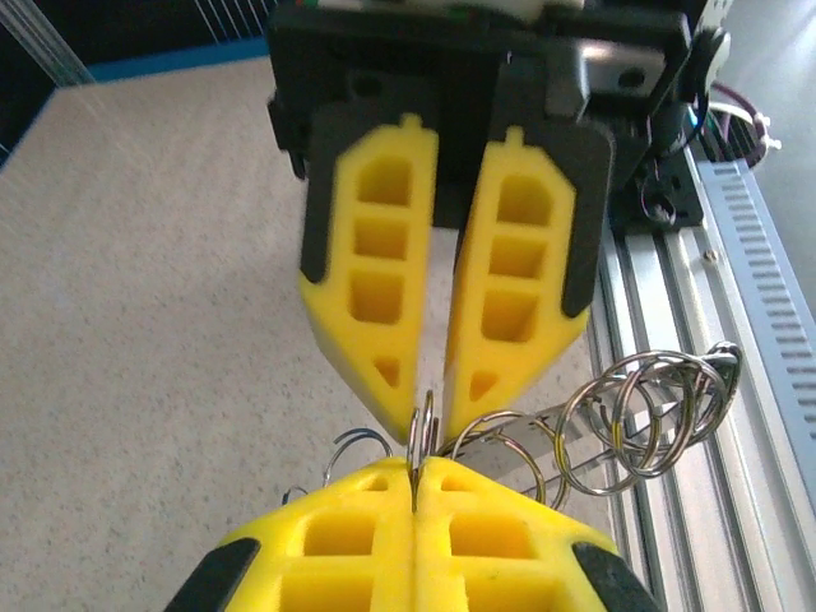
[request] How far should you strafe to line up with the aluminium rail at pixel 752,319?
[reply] Right by 9.4 inches
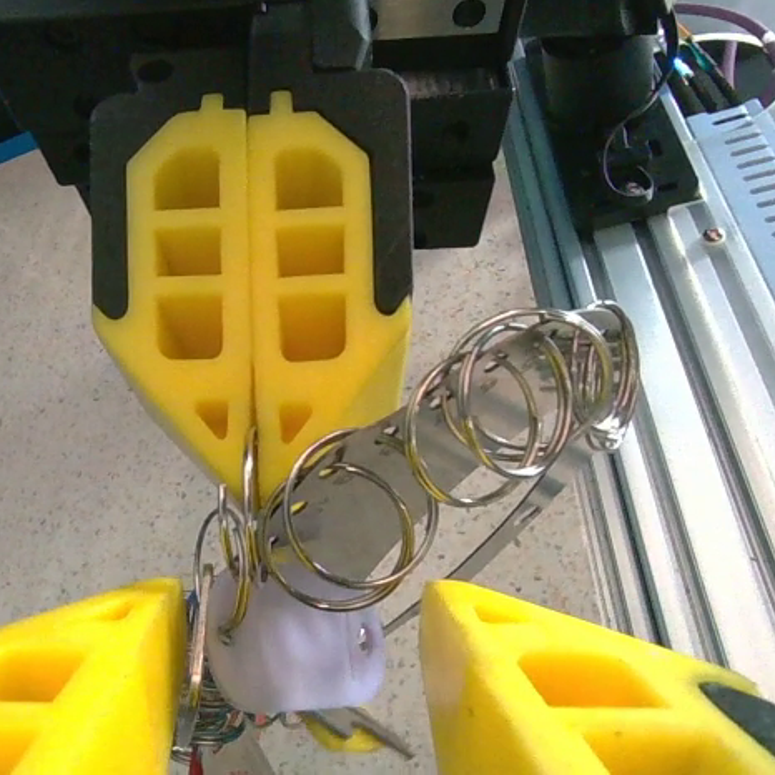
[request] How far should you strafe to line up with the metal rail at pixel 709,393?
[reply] Right by 7.9 inches
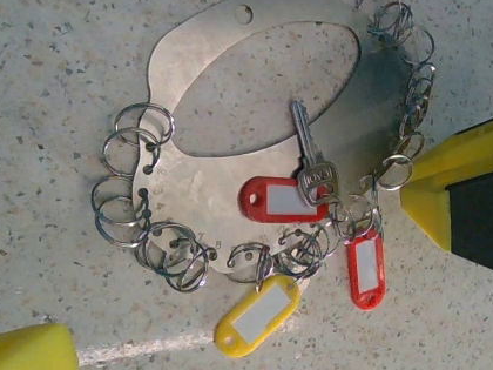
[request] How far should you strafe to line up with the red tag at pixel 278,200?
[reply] Left by 0.4 inches
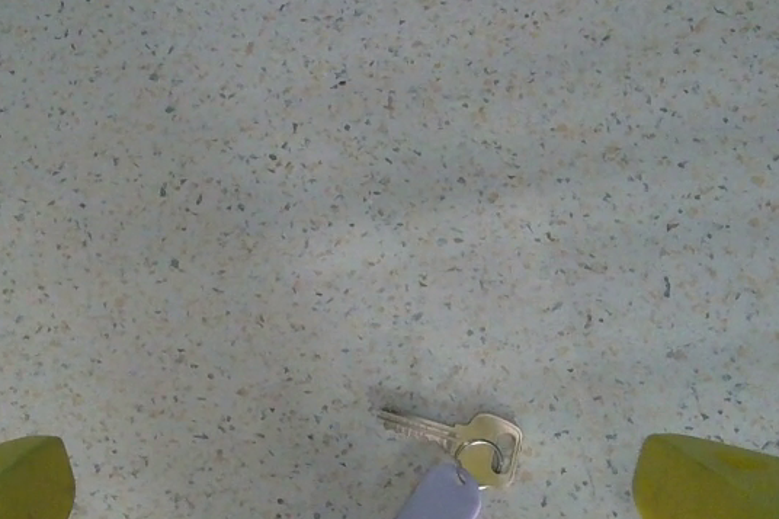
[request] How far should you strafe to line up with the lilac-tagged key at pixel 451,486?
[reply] Right by 1.5 inches
